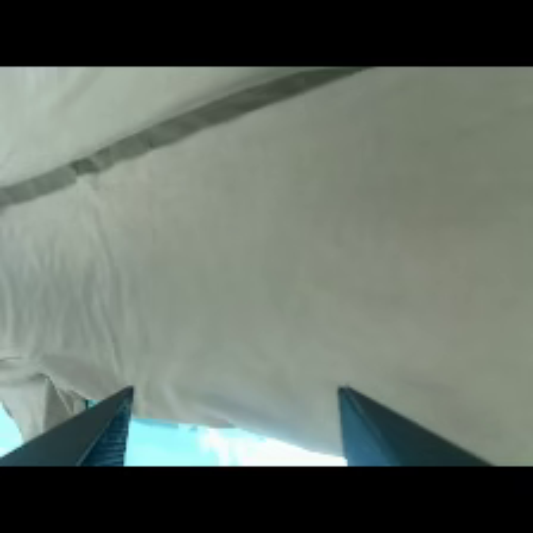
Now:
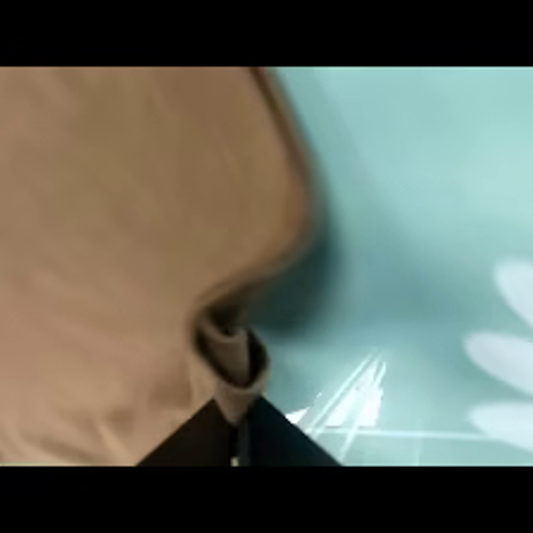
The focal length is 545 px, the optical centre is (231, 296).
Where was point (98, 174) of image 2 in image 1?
[418, 161]
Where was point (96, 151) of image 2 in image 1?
[428, 141]
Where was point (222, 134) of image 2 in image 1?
out of view
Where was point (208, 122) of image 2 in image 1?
out of view
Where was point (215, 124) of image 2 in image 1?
out of view
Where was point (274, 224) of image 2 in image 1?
out of view
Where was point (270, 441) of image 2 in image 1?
on the gripper
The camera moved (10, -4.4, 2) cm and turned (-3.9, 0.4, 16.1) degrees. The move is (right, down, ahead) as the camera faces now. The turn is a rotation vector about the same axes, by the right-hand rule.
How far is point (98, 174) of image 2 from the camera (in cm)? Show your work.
In image 1: (418, 161)
Lens distortion: small
Corrected for the turn = (418, 161) rotated by (3.9, -0.4, -16.1) degrees = (367, 74)
Shift in x = 367 − 98 = 269 px
Pixels from centre = 367 − 231 = 136 px
Depth = (focal length × move right − pixels from centre × move ahead) / shift = (545 × 10 − 136 × 2) / 269 = (5450 − 272) / 269 = 5178 / 269 = 19.2 cm
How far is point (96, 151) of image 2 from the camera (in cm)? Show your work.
In image 1: (428, 141)
Lens distortion: small
Corrected for the turn = (428, 141) rotated by (3.9, -0.4, -16.1) degrees = (372, 51)
Shift in x = 372 − 96 = 276 px
Pixels from centre = 372 − 231 = 141 px
Depth = (focal length × move right − pixels from centre × move ahead) / shift = (545 × 10 − 141 × 2) / 276 = (5450 − 282) / 276 = 5168 / 276 = 18.7 cm
